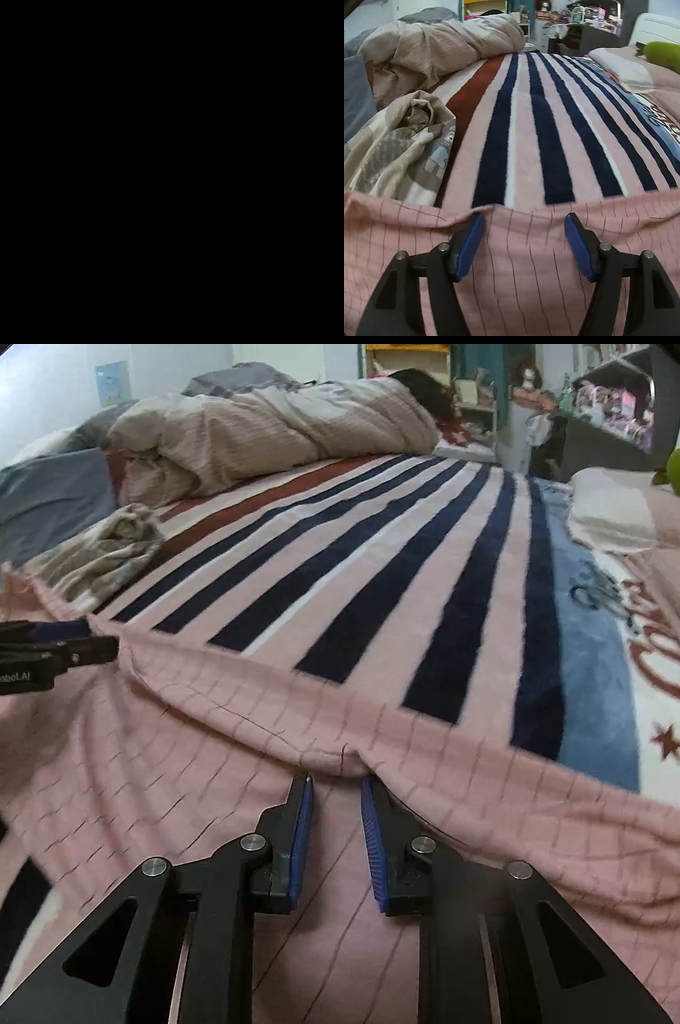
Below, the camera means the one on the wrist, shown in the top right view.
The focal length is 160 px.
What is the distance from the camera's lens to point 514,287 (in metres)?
0.088

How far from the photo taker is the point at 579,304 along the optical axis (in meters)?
0.075

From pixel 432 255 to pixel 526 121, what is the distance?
229 mm

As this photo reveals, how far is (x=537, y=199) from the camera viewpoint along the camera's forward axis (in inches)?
6.04

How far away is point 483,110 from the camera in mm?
273

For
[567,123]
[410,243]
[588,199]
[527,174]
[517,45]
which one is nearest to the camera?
[410,243]

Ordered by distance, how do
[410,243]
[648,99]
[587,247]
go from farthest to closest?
[648,99], [410,243], [587,247]

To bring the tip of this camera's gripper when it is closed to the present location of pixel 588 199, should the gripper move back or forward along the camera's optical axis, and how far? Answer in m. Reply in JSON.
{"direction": "forward", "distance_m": 0.022}

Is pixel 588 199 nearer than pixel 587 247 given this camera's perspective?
No

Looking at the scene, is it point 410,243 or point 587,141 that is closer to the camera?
point 410,243

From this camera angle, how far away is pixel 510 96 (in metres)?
0.313

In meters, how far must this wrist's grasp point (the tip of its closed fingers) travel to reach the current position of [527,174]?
0.057

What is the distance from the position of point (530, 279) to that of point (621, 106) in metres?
0.432

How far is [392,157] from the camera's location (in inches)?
5.50

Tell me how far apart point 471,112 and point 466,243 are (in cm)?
24.3

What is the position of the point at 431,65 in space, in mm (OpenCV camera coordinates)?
(-227, -281, 328)

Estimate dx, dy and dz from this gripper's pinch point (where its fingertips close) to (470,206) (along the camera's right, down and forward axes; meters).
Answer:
(-0.051, -0.003, 0.020)

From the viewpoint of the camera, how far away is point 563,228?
0.114m

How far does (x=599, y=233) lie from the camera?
111 millimetres

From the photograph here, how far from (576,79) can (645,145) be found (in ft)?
1.078

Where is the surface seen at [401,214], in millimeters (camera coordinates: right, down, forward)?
(-94, 37, 105)

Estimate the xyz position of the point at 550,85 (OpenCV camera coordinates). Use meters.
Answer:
(0.099, -0.225, 0.379)

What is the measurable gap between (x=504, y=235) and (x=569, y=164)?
11.7 cm

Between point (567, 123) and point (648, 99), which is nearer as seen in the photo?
point (567, 123)

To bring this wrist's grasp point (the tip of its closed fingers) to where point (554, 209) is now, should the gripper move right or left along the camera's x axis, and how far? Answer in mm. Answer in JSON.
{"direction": "right", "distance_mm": 26}

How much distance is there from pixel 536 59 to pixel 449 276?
2.641 ft

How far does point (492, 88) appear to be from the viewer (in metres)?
0.352
